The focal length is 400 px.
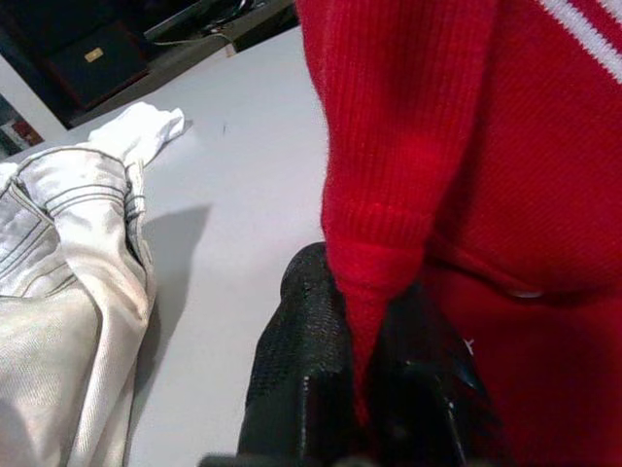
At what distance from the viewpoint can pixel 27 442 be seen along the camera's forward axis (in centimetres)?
16.3

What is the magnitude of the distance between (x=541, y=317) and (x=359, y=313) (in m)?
0.068

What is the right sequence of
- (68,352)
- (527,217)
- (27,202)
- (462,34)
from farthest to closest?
(27,202)
(68,352)
(527,217)
(462,34)

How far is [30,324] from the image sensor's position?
202 millimetres

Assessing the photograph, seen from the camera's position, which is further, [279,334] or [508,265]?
[508,265]

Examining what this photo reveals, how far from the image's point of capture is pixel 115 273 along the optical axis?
0.746ft

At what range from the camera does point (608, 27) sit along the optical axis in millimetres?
67

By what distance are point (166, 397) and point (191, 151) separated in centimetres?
31.2

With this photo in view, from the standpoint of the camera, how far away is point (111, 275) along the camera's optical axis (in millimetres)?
227

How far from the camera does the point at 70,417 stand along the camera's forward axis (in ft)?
0.595

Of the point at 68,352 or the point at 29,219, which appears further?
the point at 29,219

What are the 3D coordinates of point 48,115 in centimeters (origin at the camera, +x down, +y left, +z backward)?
(-31.1, 69.2, -103.2)

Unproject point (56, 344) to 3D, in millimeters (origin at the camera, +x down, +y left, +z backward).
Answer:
(55, 126, -195)

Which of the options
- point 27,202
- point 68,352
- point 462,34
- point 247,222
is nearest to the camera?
point 462,34

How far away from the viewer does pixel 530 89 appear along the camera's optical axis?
0.070 metres

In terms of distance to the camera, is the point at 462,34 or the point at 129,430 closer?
the point at 462,34

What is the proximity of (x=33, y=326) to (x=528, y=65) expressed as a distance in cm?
23.6

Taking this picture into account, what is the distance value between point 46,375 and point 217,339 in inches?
3.41

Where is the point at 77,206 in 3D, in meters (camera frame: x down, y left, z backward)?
(-0.016, 0.140, -0.236)

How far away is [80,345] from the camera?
20.2 cm

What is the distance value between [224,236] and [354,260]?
266 millimetres

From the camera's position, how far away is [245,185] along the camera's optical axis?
0.359 metres

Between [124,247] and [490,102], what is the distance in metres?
0.225
